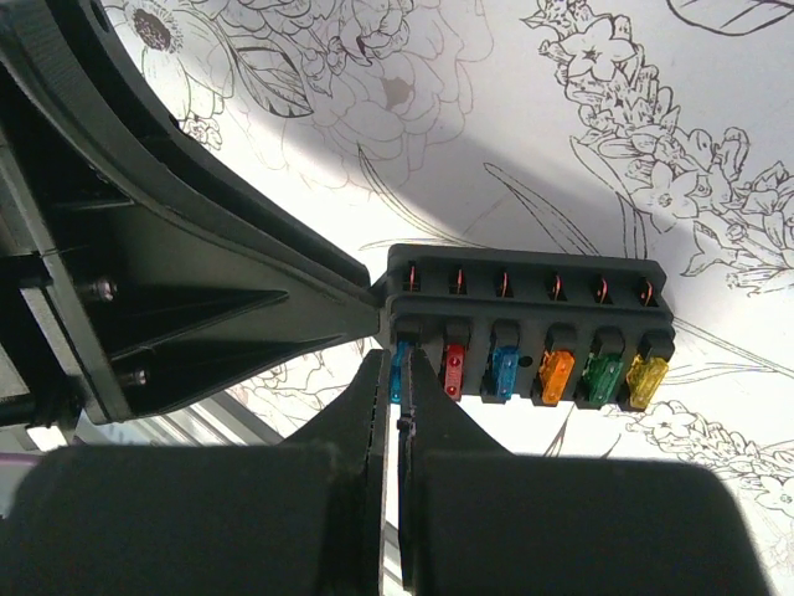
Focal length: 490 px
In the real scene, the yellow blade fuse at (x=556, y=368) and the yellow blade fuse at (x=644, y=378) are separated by 3 centimeters, point to point.
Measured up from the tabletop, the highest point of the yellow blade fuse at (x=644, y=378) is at 4 centimeters.
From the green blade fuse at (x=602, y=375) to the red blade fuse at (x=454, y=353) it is 5 centimeters.
